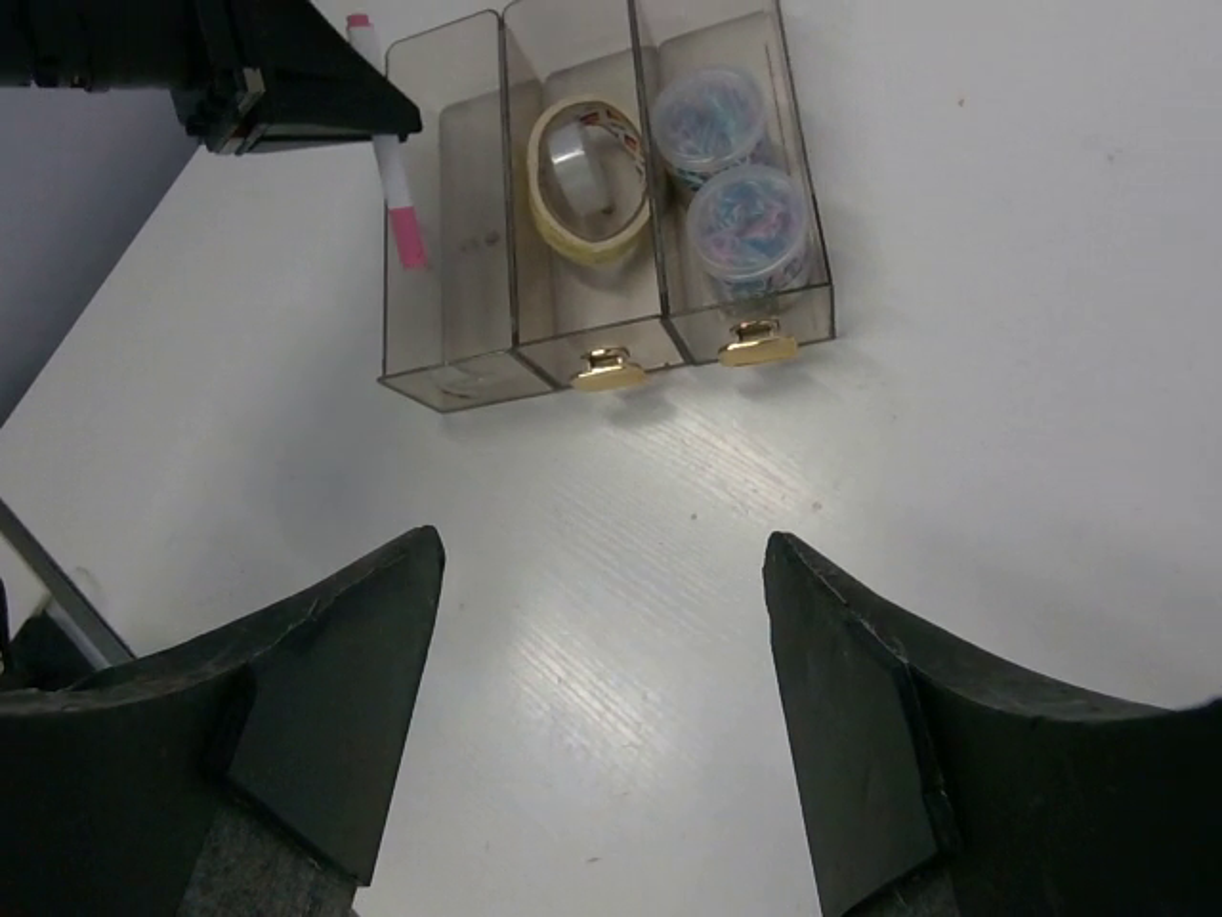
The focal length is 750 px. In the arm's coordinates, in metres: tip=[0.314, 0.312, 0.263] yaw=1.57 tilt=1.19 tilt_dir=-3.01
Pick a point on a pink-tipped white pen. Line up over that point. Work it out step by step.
Pink-tipped white pen: at (409, 256)
Spot straight below the gripper: (778, 626)
Error right in the image ≈ -0.175 m
Error up in the image ≈ 0.193 m
Image right, in the arm's axes = (cos(yaw), sin(yaw)) = (cos(1.57), sin(1.57)) = (0.001, 1.000)
Image up, in the arm's axes = (-sin(yaw), cos(yaw)) = (-1.000, 0.001)
Move = error right * image right + error up * image up = -0.175 * (0.001, 1.000) + 0.193 * (-1.000, 0.001) = (-0.193, -0.175) m
Goal = tip + move = (0.314, 0.312) + (-0.193, -0.175) = (0.121, 0.137) m
Length of the move = sqrt((-0.193)^2 + (-0.175)^2) = 0.261 m
Lined up before moving (within 0.02 m)? 0.261 >= 0.02, so no
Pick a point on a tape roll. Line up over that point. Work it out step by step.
Tape roll: at (592, 113)
Spot straight below the gripper: (778, 626)
Error right in the image ≈ -0.084 m
Error up in the image ≈ 0.292 m
Image right, in the arm's axes = (cos(yaw), sin(yaw)) = (cos(1.57), sin(1.57)) = (0.001, 1.000)
Image up, in the arm's axes = (-sin(yaw), cos(yaw)) = (-1.000, 0.001)
Move = error right * image right + error up * image up = -0.084 * (0.001, 1.000) + 0.292 * (-1.000, 0.001) = (-0.292, -0.084) m
Goal = tip + move = (0.314, 0.312) + (-0.292, -0.084) = (0.022, 0.228) m
Length of the move = sqrt((-0.292)^2 + (-0.084)^2) = 0.304 m
Lined up before moving (within 0.02 m)? 0.304 >= 0.02, so no
